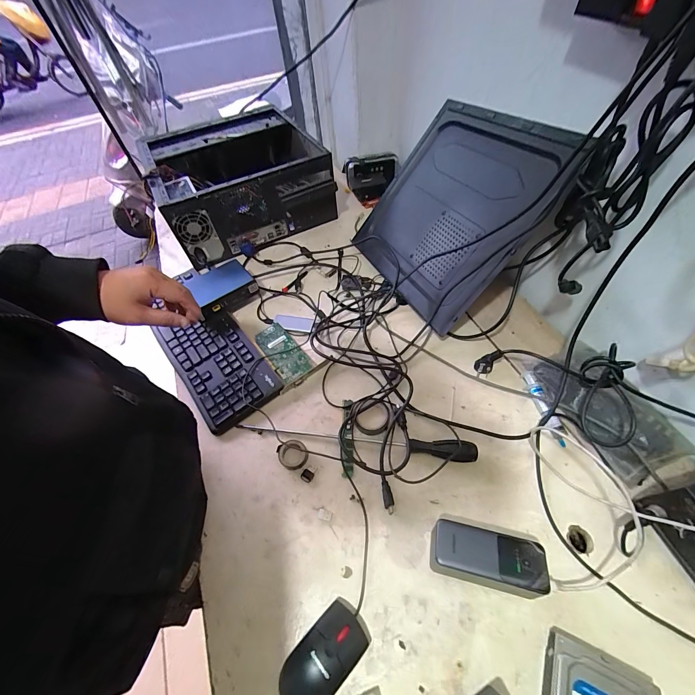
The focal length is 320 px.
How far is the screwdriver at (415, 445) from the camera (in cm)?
52.1
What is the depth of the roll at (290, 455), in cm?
52.0
